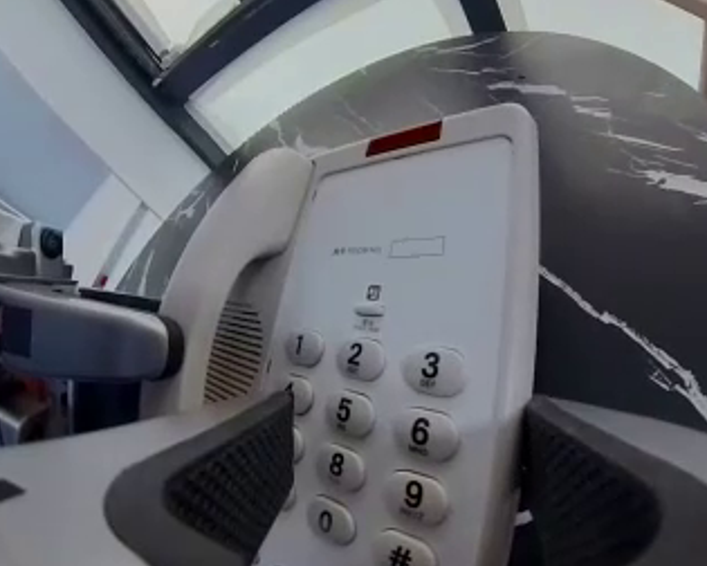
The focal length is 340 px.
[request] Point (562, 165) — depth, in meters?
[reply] Around 0.165m
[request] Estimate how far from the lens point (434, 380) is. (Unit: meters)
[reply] Around 0.096m
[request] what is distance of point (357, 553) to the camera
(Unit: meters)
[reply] Around 0.094m
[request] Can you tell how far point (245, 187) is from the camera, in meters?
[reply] Around 0.154m
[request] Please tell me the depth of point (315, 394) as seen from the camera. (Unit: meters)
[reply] Around 0.123m
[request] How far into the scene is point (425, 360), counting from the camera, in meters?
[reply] Around 0.100m
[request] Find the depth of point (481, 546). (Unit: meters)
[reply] Around 0.075m
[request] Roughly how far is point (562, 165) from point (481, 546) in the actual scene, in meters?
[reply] Around 0.187m
